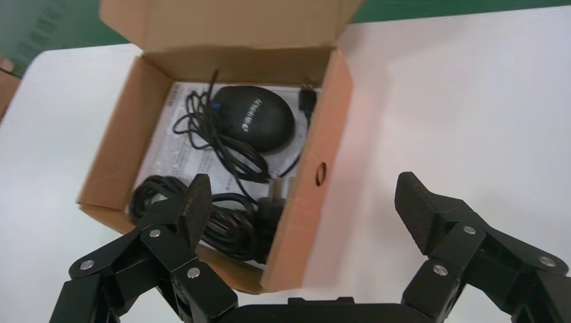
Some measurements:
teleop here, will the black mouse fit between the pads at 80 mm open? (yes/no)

Yes.

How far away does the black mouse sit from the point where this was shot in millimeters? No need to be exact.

234 mm.

